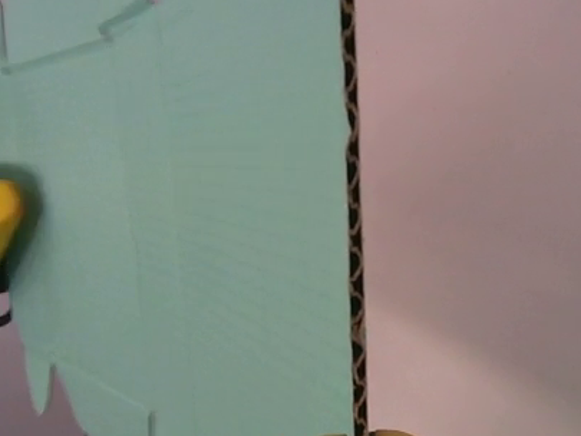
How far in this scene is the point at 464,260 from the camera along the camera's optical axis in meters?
0.419

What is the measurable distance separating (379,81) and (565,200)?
34.1cm

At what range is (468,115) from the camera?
501 millimetres

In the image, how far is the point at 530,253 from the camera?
1.222 feet

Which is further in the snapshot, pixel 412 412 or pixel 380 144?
pixel 380 144

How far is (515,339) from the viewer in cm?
34.9

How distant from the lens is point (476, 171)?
456 millimetres

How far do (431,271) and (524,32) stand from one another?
241mm

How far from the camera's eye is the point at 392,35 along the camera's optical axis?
700 mm

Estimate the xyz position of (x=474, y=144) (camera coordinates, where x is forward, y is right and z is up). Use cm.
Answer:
(47.6, 16.0, 6.4)

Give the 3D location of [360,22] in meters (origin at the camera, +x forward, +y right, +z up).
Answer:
(0.796, 0.100, 0.274)

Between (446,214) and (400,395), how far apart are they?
154 millimetres

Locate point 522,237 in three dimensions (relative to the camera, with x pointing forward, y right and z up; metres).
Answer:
(0.384, 0.166, -0.014)

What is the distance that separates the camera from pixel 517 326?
35.2 centimetres

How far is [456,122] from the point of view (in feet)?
1.672

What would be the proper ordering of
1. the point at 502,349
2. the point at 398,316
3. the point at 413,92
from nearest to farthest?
1. the point at 502,349
2. the point at 398,316
3. the point at 413,92

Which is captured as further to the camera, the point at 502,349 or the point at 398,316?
the point at 398,316

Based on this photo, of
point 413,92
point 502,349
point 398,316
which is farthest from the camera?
point 413,92

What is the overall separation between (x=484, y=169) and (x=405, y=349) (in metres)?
0.161

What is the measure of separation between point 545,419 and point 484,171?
0.213m

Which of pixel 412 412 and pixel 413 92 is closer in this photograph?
pixel 412 412

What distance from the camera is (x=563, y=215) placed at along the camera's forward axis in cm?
36.5

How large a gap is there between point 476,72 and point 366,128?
0.148 meters
